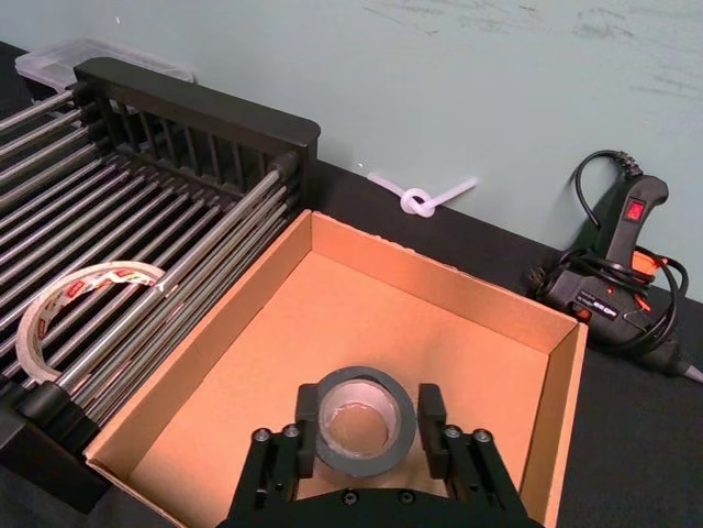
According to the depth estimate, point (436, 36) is 30 cm from the camera.
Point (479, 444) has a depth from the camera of 16 cm.
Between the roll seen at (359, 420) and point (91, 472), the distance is 14 cm.
